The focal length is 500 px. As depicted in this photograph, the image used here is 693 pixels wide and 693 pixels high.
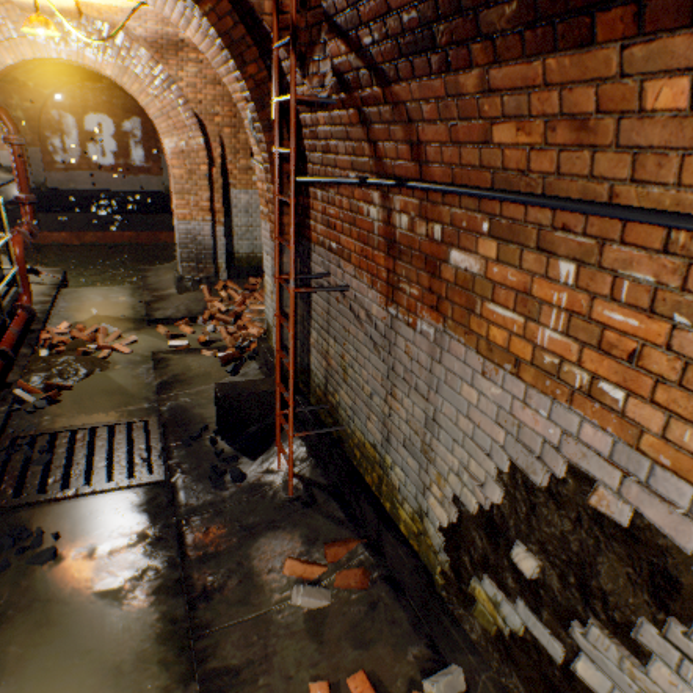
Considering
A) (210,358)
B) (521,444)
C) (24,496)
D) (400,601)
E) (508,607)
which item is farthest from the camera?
(210,358)

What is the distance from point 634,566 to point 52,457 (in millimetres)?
5457

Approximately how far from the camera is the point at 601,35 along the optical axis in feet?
4.95

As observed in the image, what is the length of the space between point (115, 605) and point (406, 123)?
3.79 m

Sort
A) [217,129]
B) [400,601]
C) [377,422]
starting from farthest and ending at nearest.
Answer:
1. [217,129]
2. [377,422]
3. [400,601]

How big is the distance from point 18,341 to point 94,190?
682 inches

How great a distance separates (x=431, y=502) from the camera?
3.01 metres

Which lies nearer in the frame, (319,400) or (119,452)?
(319,400)

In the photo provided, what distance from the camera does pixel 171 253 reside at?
22.6m

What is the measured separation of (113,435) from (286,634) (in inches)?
140

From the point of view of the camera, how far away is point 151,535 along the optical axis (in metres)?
4.31

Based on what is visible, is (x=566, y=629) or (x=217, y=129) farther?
(x=217, y=129)

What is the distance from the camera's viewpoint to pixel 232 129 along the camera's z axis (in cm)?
1006

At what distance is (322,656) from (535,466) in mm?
1997

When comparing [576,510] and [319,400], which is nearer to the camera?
[576,510]

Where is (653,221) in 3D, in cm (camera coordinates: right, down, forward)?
(89, -35, 146)

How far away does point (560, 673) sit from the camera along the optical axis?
2075 mm

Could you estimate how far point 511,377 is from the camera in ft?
7.35

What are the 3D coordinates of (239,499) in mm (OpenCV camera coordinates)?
(-987, 1428, 4552)

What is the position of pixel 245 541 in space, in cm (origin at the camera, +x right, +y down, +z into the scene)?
(-83, 163, 405)

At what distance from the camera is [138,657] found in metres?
3.22

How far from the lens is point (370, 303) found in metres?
3.61

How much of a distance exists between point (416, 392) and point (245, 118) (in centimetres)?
441
